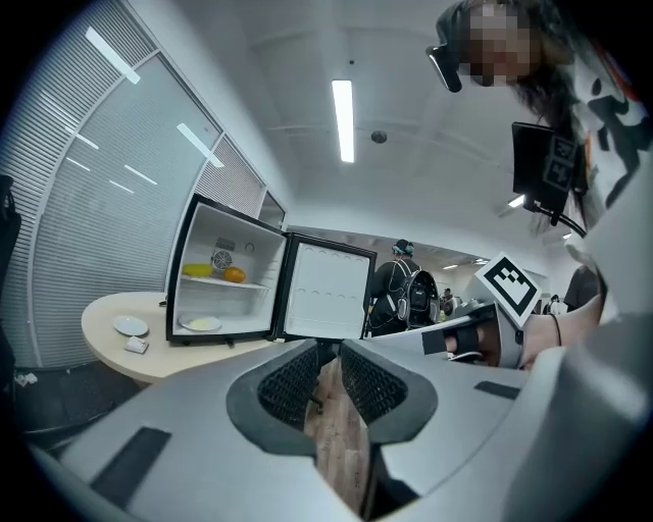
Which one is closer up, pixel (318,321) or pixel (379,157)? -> Pixel (318,321).
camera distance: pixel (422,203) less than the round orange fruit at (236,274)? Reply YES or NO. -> NO.
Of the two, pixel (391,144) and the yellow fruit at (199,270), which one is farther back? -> Pixel (391,144).
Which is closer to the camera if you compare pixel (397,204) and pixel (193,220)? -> Pixel (193,220).
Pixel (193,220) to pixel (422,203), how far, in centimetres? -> 351.0 cm.
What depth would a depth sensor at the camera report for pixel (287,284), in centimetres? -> 60.9 cm.
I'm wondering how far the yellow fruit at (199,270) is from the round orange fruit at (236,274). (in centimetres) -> 14.3 cm.
